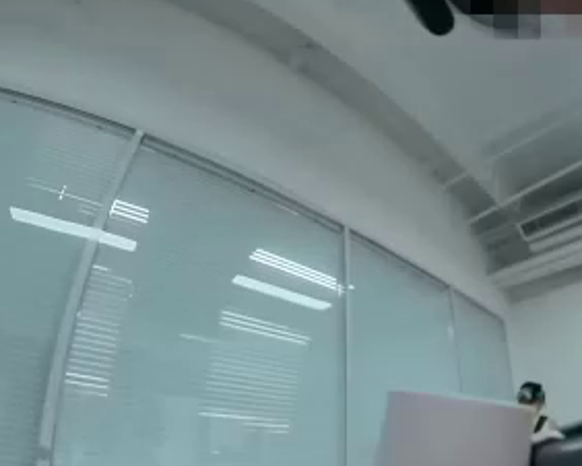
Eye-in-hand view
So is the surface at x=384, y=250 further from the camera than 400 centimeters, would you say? No
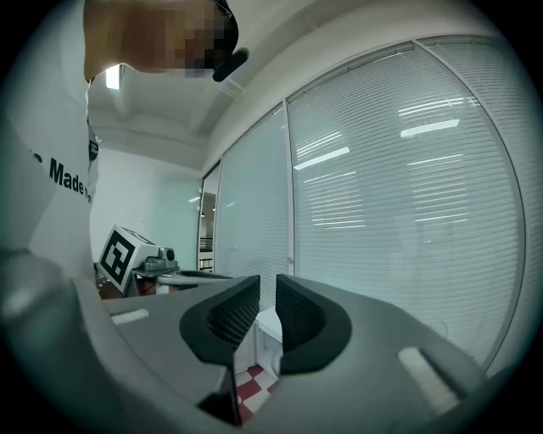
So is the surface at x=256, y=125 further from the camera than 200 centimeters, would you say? No
